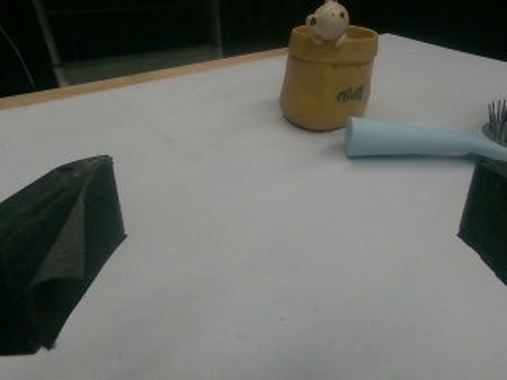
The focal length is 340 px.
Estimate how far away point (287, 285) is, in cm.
16.8
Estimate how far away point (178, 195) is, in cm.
22.5
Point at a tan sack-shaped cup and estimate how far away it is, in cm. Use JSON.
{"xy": [324, 98], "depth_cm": 28.7}
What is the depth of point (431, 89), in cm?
40.8
